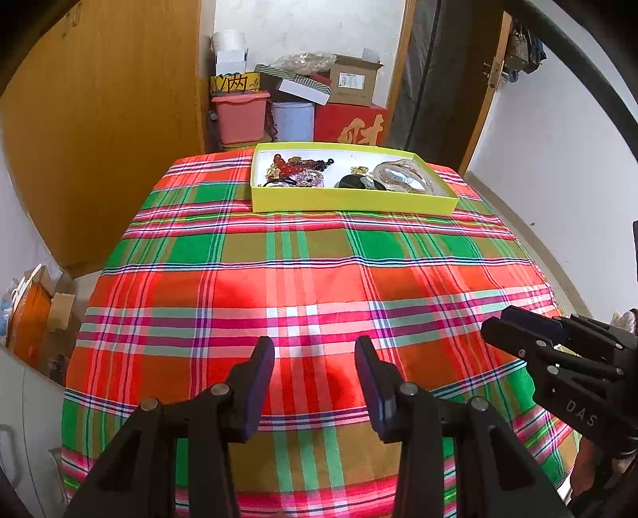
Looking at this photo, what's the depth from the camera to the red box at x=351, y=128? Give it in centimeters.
In camera coordinates, the red box at x=351, y=128 has a depth of 105.2 cm.

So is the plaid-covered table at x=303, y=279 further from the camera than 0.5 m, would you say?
no

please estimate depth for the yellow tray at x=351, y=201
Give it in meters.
The yellow tray at x=351, y=201 lies at roughly 0.276 m from the camera.

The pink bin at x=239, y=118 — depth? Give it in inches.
From the lens, the pink bin at x=239, y=118 is about 29.8 in away.

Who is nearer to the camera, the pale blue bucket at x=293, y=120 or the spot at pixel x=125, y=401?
In the depth comparison of the pale blue bucket at x=293, y=120 and the spot at pixel x=125, y=401, the closer one is the spot at pixel x=125, y=401.

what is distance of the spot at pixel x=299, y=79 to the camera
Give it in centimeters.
The distance between the lens and the spot at pixel x=299, y=79 is 75.7 cm.

